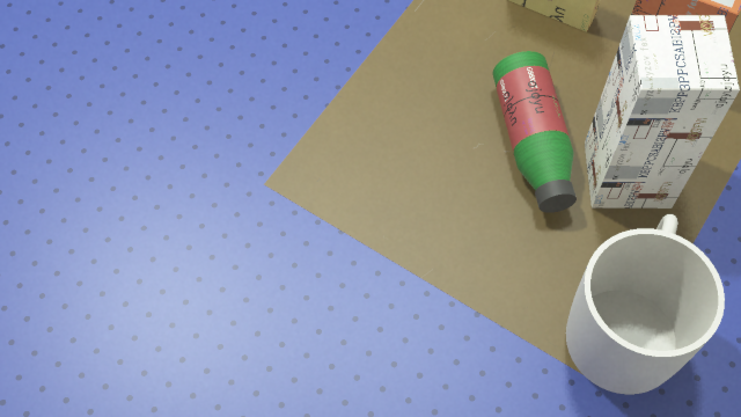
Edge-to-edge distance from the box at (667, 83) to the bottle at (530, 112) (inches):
0.6
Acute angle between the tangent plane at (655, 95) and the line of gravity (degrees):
1
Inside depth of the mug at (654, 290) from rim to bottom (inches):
3.6
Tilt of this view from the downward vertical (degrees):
28
